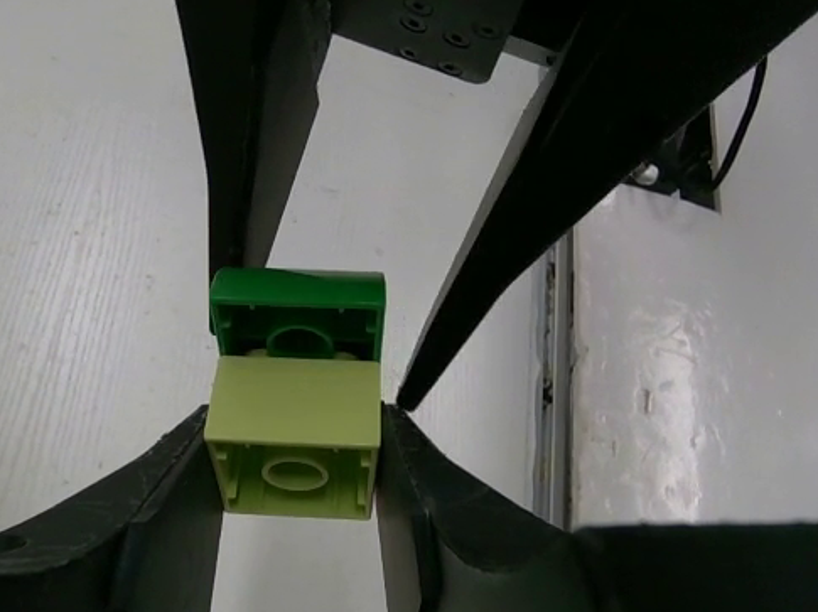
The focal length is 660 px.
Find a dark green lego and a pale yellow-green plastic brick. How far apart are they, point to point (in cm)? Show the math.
Dark green lego: pixel (270, 311), depth ≈ 12.5 cm
Pale yellow-green plastic brick: pixel (292, 429), depth ≈ 12.0 cm
Offset across the image ≈ 2.2 cm
Depth offset = 12.5 − 12.0 = 0.5 cm
Total distance = √(offset across the image² + depth offset²) = √(2.2² + 0.5²) = 2.3 cm
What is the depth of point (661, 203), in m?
0.521
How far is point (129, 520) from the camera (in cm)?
8.3
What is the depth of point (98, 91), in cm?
42.8
